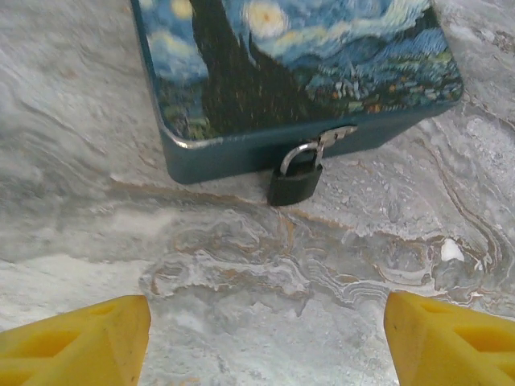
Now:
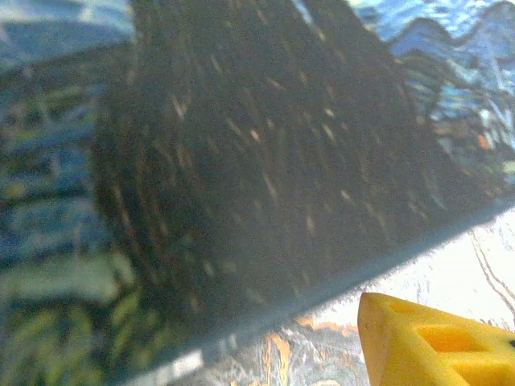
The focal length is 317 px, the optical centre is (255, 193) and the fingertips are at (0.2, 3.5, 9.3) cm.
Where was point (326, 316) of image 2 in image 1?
[317, 213]
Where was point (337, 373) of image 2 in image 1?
[324, 246]
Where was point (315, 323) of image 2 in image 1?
[310, 217]
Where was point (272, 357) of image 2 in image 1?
[283, 229]
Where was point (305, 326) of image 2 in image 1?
[303, 217]
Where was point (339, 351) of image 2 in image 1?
[326, 235]
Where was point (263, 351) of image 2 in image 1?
[277, 225]
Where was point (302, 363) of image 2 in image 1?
[301, 235]
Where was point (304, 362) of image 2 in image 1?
[302, 235]
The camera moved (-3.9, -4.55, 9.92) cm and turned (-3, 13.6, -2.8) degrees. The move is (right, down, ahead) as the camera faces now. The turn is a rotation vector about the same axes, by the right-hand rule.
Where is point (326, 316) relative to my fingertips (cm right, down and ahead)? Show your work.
In image 1: (317, 213)
Lens distortion: small
Without the rotation = (317, 213) rotated by (3, -13.6, 2.8) degrees = (240, 197)
Parallax in y = 197 - 316 = -119 px
Pixels from centre = 197 - 193 = 4 px
Depth = (focal length × move down - pixels from centre × move ahead) / parallax = (317 × (-4.55) - 4 × 9.92) / (-119) = (-1442.35 - 39.68) / (-119) = -1482.03 / (-119) = 12.5 cm
Right of the camera = (x - centre x) × depth / focal length = (326 - 255) × 12.5 / 317 = 2.8 cm
Down from the camera = (y - centre y) × depth / focal length = (316 - 193) × 12.5 / 317 = 4.9 cm
From the fingertips = (right, down, depth) - fingertips = (2.8, 4.9, 12.5) - (0.2, 3.5, 9.3) = (2.6, 1.4, 3.2) cm
If I closed now, would that point be between the fingertips? no
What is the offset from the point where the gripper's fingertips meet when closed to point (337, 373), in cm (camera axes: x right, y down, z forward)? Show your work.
In image 1: (324, 246)
Lens distortion: small
Without the rotation = (324, 246) rotated by (3, -13.6, 2.8) degrees = (245, 229)
Parallax in y = 229 - 373 = -144 px
Pixels from centre = 229 - 193 = 36 px
Depth = (focal length × move down - pixels from centre × move ahead) / parallax = (317 × (-4.55) - 36 × 9.92) / (-144) = (-1442.35 - 357.12) / (-144) = -1799.47 / (-144) = 12.5 cm
Right of the camera = (x - centre x) × depth / focal length = (337 - 255) × 12.5 / 317 = 3.2 cm
Down from the camera = (y - centre y) × depth / focal length = (373 - 193) × 12.5 / 317 = 7.1 cm
From the fingertips = (right, down, depth) - fingertips = (3.2, 7.1, 12.5) - (0.2, 3.5, 9.3) = (3.0, 3.6, 3.2) cm
If I closed now, would that point be between the fingertips? no
